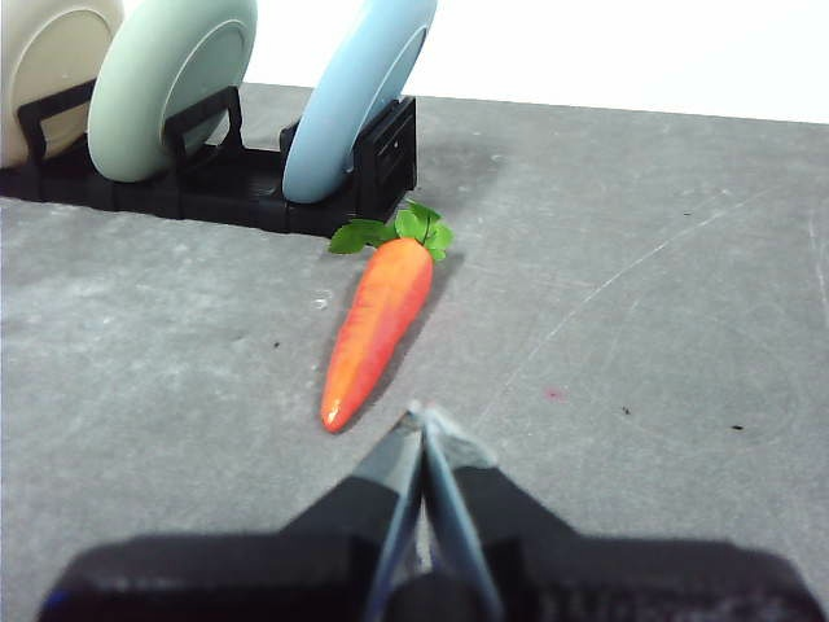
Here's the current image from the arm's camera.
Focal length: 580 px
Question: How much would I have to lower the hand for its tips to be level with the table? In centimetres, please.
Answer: 11.5

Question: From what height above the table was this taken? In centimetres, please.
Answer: 21.4

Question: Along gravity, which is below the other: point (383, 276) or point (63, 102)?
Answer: point (383, 276)

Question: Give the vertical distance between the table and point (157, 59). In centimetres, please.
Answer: 12.4

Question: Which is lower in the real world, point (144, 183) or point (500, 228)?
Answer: point (500, 228)

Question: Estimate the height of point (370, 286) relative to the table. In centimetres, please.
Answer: 3.1

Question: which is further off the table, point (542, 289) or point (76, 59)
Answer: point (76, 59)

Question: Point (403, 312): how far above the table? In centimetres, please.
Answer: 2.0

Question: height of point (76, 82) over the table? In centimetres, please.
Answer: 8.0

